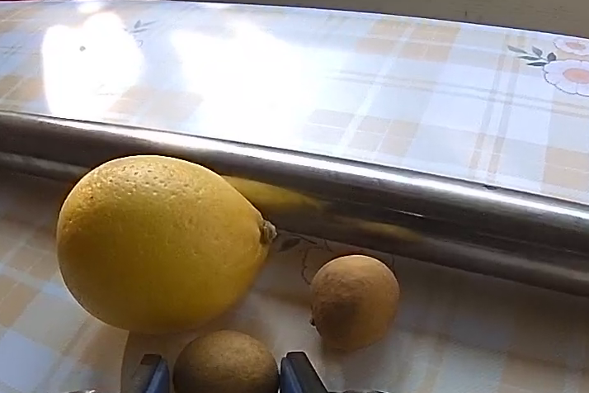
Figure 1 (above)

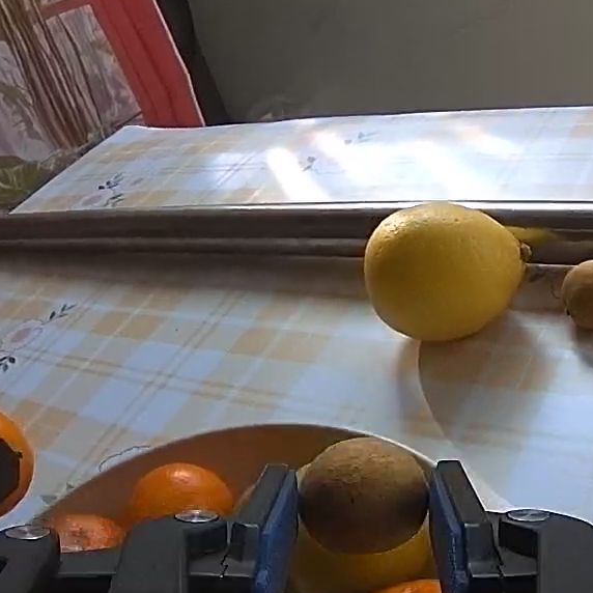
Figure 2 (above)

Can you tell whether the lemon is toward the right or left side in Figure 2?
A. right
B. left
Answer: A
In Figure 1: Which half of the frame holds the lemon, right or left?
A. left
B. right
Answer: A
